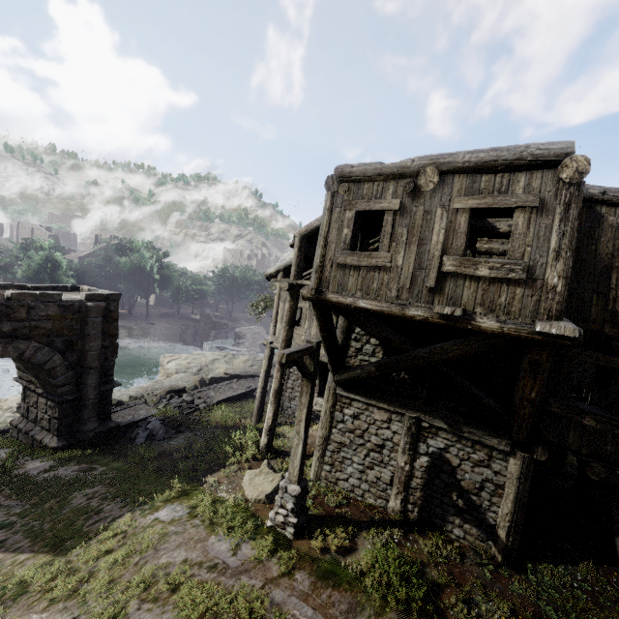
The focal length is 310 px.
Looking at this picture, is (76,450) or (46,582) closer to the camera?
(46,582)

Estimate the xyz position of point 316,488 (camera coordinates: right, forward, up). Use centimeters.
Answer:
(22, 945, -548)

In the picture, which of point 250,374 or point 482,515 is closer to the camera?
point 482,515

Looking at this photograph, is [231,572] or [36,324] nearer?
[231,572]

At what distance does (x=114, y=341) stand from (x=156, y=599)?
31.2 ft

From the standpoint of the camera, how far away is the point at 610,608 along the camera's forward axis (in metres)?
6.23

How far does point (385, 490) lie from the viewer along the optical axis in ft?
28.4

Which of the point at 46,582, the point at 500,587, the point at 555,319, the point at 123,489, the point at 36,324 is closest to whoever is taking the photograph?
the point at 555,319

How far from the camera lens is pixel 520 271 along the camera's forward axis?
17.2ft

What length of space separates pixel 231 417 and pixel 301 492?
8445 millimetres

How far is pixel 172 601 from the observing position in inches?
218

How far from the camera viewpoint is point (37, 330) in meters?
10.1

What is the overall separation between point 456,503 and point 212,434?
31.2 ft

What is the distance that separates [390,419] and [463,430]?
6.09 ft

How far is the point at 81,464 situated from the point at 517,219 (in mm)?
13581

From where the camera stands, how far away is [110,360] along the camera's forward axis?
41.1 feet

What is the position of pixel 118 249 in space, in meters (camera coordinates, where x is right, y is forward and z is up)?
(-29.88, 48.41, 9.45)

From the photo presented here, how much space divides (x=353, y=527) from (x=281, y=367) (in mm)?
5080

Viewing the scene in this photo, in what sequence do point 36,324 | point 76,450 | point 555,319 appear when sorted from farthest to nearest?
point 76,450 → point 36,324 → point 555,319

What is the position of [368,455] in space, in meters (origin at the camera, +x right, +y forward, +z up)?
(1.72, 8.93, -4.20)

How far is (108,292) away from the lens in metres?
12.3

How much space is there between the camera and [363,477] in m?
8.99

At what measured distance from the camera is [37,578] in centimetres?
571
